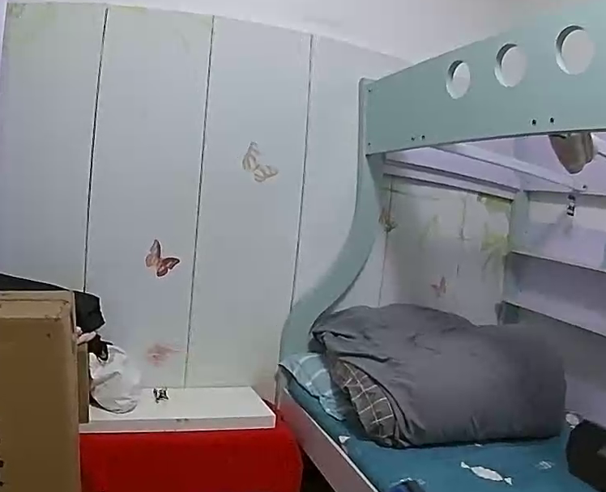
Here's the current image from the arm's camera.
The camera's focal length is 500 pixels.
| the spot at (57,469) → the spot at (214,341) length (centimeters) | 89.8 |
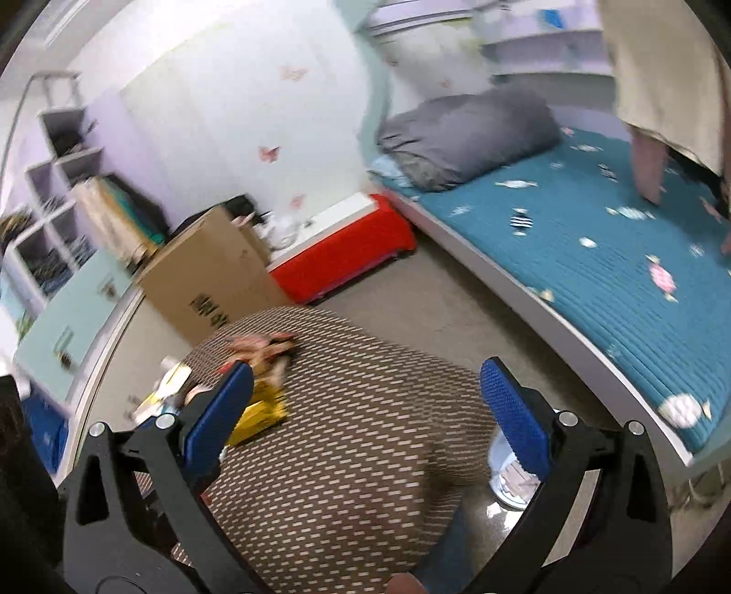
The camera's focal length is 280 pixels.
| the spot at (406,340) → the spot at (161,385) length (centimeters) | 100.0 |
